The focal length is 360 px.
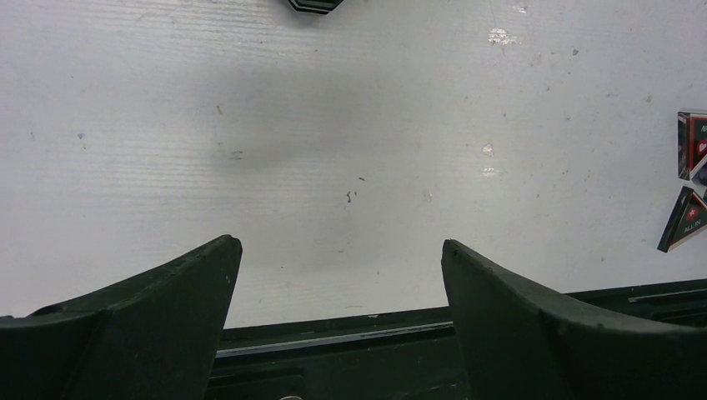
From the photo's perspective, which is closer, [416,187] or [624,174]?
[416,187]

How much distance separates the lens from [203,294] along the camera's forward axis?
114 mm

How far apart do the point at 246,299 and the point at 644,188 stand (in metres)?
0.376

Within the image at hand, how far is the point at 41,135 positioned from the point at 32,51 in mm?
45

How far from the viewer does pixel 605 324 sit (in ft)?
0.206

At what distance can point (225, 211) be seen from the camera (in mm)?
246

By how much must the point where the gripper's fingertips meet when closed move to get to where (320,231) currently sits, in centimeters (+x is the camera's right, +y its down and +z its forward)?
(-1.8, 0.3, 12.0)

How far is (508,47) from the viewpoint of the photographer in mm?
253

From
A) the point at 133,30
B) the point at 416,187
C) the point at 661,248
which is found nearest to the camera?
the point at 133,30

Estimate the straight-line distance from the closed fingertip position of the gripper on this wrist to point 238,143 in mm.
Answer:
120

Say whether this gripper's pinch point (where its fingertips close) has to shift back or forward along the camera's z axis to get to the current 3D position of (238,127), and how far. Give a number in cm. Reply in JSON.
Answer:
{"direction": "forward", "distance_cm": 7.8}

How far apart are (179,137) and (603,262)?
40.3 centimetres

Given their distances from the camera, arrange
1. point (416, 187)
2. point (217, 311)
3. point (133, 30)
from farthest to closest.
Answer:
1. point (416, 187)
2. point (133, 30)
3. point (217, 311)

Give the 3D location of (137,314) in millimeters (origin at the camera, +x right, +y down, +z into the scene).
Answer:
(-48, 25, 80)

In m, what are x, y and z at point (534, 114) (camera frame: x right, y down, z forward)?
(0.143, -0.070, 0.279)

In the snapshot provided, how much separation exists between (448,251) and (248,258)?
16.9 cm

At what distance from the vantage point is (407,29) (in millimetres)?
231

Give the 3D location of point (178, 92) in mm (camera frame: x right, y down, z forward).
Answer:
(-102, -66, 211)

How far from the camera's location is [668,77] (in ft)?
0.978

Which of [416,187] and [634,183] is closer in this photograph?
[416,187]

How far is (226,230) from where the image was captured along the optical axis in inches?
9.88

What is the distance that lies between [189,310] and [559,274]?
35.8 centimetres

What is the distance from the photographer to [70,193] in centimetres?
21.7

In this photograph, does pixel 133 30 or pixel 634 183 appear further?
pixel 634 183

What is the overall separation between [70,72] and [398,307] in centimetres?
28.2

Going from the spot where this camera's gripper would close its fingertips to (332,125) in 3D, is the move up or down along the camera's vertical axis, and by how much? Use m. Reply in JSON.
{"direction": "up", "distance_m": 0.070}

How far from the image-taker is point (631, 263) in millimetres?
376
